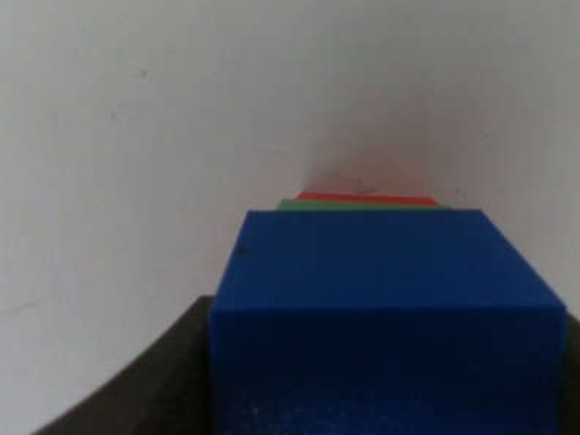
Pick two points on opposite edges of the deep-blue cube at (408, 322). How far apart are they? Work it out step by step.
Actual span ≈ 5.3 cm
Opposite edges: (210, 324), (566, 321)
Span in pixels = √((566 − 210)² + (324 − 321)²) = 356 px
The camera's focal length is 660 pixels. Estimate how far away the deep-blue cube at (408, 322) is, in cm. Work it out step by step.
Distance from the camera = focal length × actual span ÷ span in pixels = 660 × 5.3 ÷ 356 = 9.8 cm
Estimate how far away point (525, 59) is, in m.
0.232
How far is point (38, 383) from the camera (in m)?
0.233
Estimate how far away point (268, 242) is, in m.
0.127
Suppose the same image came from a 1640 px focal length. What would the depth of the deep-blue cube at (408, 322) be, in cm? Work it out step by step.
Distance from the camera = focal length × actual span ÷ span in pixels = 1640 × 5.3 ÷ 356 = 24.4 cm
